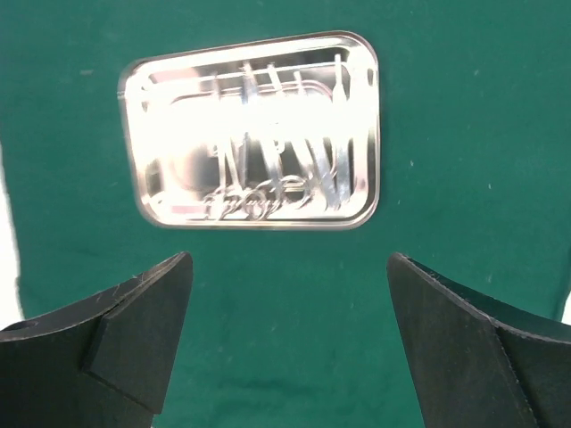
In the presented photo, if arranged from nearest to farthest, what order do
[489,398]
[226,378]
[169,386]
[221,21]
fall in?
1. [489,398]
2. [221,21]
3. [226,378]
4. [169,386]

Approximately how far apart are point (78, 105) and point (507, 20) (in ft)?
1.33

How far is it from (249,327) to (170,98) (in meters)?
0.25

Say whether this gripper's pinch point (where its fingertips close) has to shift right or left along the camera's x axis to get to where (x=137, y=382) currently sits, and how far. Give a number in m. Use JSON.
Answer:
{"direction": "left", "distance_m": 0.042}

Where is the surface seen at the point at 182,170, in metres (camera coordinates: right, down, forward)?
(-0.111, -0.049, 0.354)

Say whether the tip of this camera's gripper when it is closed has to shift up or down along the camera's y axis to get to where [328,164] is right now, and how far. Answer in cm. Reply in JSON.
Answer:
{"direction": "up", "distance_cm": 6.7}

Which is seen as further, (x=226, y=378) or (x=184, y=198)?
(x=226, y=378)

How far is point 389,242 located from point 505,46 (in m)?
0.18

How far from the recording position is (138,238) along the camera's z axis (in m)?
0.39

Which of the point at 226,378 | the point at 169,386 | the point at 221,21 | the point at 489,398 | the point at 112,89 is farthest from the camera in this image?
the point at 169,386

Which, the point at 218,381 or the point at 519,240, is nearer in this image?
the point at 519,240

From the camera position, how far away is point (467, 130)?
0.28 m

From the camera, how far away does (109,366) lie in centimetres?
8.2

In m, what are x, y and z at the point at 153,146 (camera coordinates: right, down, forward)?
(-0.142, -0.074, 0.357)

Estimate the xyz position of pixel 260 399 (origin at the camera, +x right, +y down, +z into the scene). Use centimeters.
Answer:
(-3.7, 20.4, 39.6)

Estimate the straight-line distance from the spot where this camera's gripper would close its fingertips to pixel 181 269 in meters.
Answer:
0.04

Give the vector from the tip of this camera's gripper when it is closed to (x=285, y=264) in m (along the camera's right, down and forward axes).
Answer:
(-0.006, 0.027, 0.201)

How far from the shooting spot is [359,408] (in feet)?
1.20

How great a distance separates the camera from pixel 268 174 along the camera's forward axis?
1.088 ft

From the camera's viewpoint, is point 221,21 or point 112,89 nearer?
point 221,21

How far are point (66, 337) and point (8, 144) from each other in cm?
46.5

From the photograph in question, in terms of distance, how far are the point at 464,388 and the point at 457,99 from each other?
0.827ft

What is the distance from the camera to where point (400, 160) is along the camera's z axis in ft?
0.98

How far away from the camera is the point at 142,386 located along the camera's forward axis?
0.10 m

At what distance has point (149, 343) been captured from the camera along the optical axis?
0.343 feet

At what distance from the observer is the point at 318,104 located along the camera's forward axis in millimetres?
304

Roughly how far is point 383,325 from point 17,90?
0.47 meters
